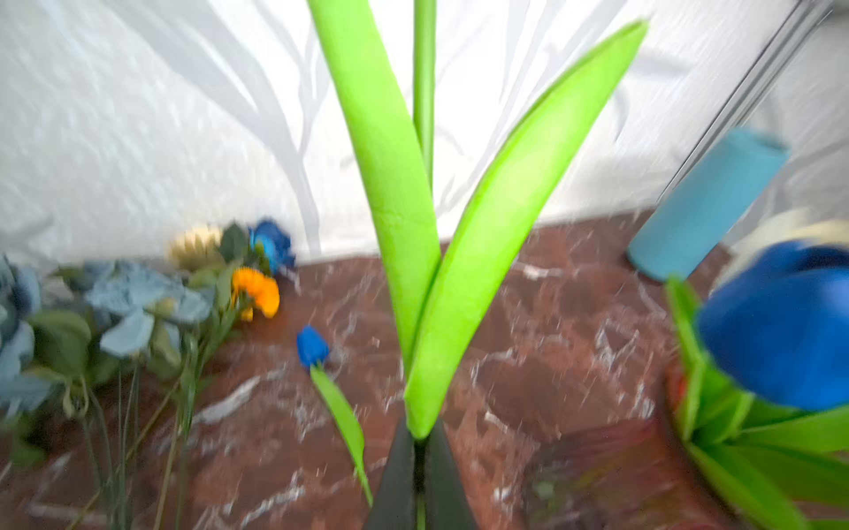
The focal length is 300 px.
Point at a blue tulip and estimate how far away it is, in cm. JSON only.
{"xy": [774, 323], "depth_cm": 7.4}
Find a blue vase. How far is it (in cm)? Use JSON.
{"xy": [729, 177], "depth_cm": 39.2}
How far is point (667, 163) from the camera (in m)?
0.66
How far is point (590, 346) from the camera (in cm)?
41.4
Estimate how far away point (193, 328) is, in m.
0.33
